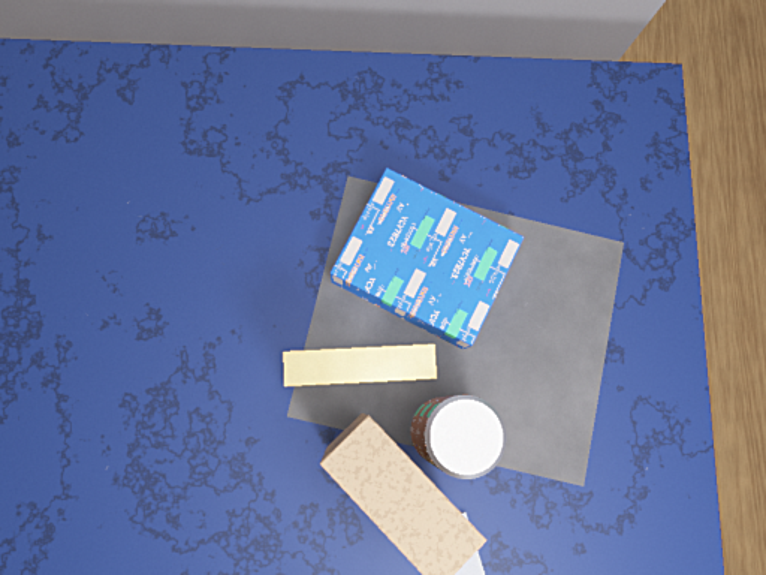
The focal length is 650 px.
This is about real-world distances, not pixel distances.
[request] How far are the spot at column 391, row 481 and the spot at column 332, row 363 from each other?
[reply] about 20.1 cm
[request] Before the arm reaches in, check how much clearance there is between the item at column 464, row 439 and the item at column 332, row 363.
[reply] about 1.9 cm
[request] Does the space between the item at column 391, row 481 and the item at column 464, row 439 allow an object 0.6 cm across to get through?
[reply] yes
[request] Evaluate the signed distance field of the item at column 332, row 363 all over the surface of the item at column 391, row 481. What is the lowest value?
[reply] about 2.9 cm
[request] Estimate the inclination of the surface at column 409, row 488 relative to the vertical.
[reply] about 90 deg
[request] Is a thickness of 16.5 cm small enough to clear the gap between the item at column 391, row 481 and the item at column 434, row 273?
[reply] no
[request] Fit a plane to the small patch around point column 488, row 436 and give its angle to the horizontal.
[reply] about 0 deg
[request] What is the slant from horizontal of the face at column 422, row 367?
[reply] about 0 deg
